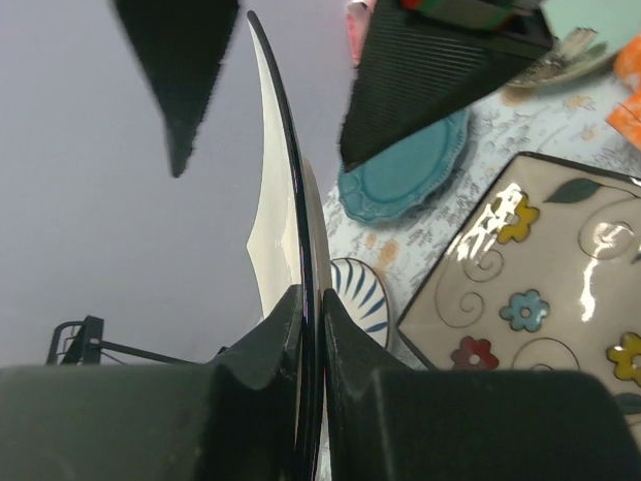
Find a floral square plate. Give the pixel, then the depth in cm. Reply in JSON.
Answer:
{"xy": [531, 294], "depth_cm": 32.6}

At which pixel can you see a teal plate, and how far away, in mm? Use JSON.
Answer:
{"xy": [402, 175], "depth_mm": 500}

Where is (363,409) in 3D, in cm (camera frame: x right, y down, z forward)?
(0.5, 1.8, 4.2)

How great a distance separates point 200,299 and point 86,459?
0.614 m

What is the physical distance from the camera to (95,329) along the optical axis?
0.430 meters

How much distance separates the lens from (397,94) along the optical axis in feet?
0.470

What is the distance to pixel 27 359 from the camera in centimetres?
53.5

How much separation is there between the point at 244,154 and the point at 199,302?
23.4 centimetres

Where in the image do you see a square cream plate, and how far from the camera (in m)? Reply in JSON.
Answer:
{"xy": [270, 216], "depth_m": 0.191}

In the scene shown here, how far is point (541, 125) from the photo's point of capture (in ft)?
1.274

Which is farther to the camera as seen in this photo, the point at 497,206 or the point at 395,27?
the point at 497,206

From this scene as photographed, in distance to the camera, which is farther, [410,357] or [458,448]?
[410,357]

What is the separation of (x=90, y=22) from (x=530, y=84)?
0.484 m

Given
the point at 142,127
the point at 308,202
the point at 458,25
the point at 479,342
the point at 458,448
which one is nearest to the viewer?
the point at 458,448

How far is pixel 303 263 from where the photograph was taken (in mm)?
125

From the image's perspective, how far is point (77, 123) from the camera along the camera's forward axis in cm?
48.1

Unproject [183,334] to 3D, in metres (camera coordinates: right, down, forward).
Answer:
(-0.212, 0.146, 0.619)

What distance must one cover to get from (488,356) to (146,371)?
1.128ft

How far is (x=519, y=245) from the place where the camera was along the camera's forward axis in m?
0.349

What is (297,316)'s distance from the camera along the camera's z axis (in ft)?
0.375
